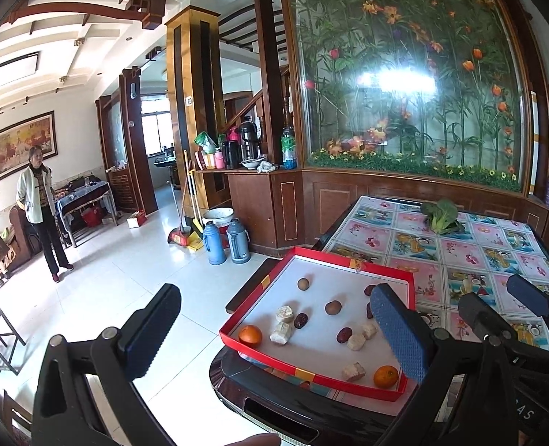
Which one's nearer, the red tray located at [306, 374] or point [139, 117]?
The nearer one is the red tray located at [306, 374].
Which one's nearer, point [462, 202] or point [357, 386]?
The nearer one is point [357, 386].
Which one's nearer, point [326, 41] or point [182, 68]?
The nearer one is point [326, 41].
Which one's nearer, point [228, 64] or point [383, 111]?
The nearer one is point [383, 111].
